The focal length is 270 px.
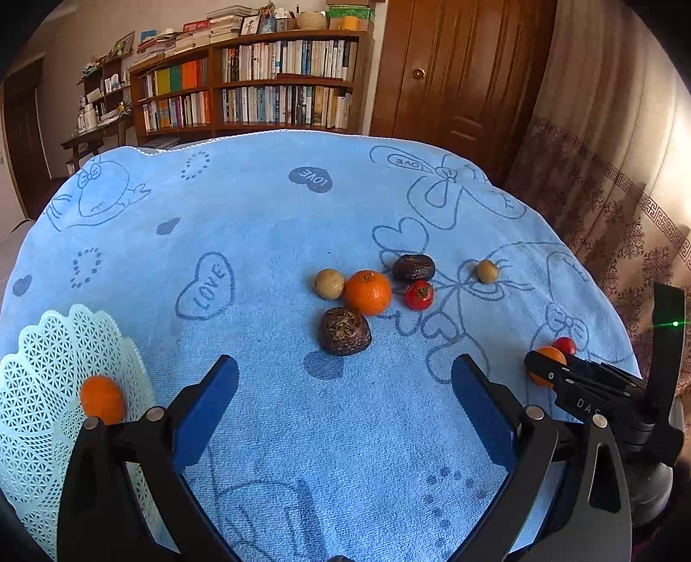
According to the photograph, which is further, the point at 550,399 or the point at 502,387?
the point at 550,399

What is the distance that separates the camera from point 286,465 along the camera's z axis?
0.452ft

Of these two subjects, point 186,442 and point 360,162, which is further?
point 360,162

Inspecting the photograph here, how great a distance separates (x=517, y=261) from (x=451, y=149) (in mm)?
1229

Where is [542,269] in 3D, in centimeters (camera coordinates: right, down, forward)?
(27.3, -2.0, 28.9)

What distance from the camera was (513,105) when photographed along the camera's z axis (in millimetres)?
948

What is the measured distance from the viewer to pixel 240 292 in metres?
0.227

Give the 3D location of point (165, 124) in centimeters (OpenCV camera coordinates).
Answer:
(-123.4, -110.2, 129.2)

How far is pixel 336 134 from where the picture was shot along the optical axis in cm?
46.7

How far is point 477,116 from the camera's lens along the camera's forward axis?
1071 mm

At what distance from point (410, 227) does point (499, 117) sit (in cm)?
131.0

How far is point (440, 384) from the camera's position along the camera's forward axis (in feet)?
0.623

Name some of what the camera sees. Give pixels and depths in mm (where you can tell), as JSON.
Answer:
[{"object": "small tomato", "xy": [418, 295], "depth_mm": 223}, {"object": "bookshelf", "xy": [250, 86], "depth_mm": 1079}, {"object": "patterned curtain", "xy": [613, 203]}, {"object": "pale lace-pattern basket", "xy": [39, 389]}, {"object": "wooden door", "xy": [458, 69], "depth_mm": 925}, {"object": "lone tan fruit", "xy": [488, 272], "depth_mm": 262}]

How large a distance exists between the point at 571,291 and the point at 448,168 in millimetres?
327

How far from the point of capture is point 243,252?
10.14 inches

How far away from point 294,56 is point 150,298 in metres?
1.343

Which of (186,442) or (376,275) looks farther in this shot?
(376,275)

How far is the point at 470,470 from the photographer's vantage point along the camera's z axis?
0.140 m
